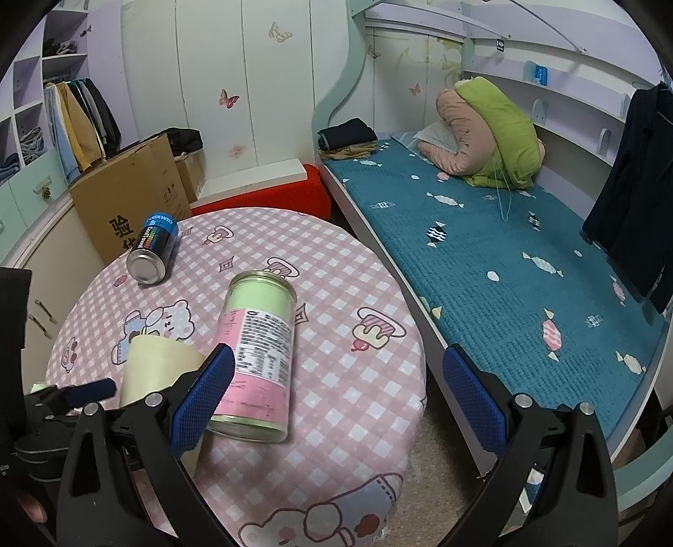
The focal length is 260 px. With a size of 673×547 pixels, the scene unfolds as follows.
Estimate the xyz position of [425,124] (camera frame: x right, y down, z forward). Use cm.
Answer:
(65.4, -108.8, 159.4)

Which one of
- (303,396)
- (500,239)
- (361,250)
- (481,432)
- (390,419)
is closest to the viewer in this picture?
(481,432)

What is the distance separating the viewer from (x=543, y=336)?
49.0cm

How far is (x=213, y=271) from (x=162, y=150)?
0.962 meters

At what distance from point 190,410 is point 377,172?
4.278 ft

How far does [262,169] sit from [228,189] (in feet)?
0.941

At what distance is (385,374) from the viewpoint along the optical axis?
212 millimetres

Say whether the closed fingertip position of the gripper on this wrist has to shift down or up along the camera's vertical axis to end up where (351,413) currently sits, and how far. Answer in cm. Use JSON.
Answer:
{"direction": "down", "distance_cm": 7.6}

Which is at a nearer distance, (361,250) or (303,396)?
(303,396)

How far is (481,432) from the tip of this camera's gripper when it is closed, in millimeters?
81

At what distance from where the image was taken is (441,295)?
63.0 centimetres

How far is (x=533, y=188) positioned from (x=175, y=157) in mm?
1998

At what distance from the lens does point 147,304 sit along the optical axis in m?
0.289

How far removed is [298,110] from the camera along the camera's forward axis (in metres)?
1.352

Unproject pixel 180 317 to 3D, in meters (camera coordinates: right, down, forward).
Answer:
(-0.189, 0.052, 0.272)

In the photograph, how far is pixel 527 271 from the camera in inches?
26.27

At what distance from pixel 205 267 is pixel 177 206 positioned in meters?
0.905

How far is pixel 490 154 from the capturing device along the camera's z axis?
3.264 ft

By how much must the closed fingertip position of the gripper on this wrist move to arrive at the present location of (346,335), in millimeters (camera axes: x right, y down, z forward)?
(9, 23, 116)

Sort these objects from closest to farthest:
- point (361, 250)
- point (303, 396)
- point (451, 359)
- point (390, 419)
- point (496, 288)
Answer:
point (451, 359), point (390, 419), point (303, 396), point (361, 250), point (496, 288)

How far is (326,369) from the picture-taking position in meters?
0.220

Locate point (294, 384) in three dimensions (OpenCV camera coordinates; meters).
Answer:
(-0.036, 0.096, 0.211)

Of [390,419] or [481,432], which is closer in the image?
[481,432]

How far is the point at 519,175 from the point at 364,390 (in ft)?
4.333

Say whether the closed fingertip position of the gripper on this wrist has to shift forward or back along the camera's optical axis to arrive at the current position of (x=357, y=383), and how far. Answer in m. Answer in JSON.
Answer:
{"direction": "forward", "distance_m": 0.079}

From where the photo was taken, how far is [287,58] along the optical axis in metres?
1.104

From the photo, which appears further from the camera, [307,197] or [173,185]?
[307,197]
